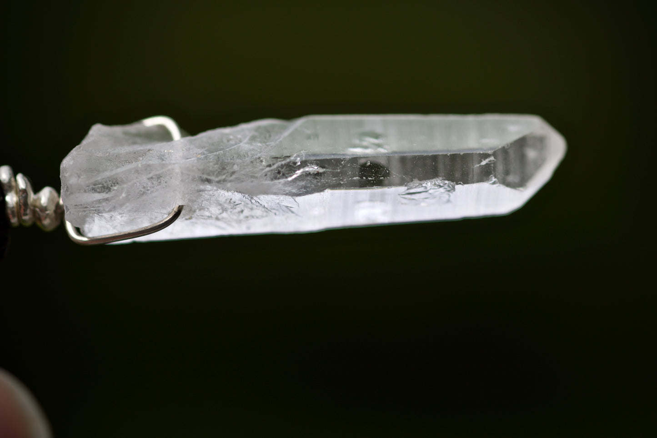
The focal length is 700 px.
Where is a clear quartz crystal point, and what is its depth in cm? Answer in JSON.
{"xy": [305, 173], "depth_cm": 4.5}
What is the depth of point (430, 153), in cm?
4.6
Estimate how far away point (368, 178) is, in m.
0.046
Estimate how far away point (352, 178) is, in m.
0.046
